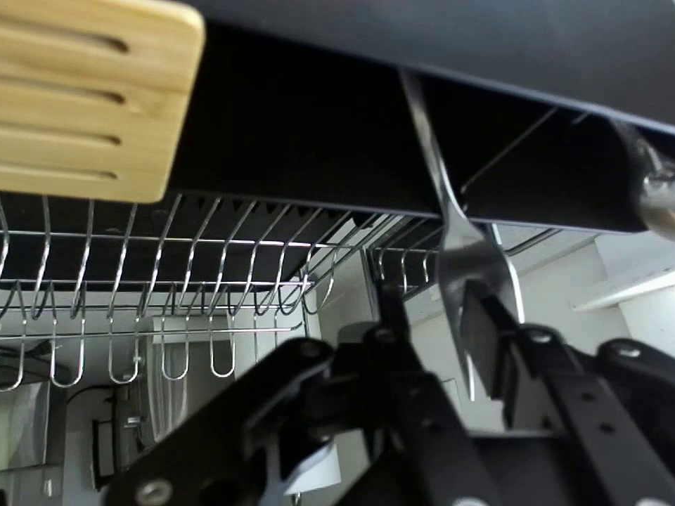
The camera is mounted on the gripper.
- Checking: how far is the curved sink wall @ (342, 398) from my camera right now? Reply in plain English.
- The camera can't see the curved sink wall from here.
- Where in the image can you see the slotted wooden block?
- (39, 91)
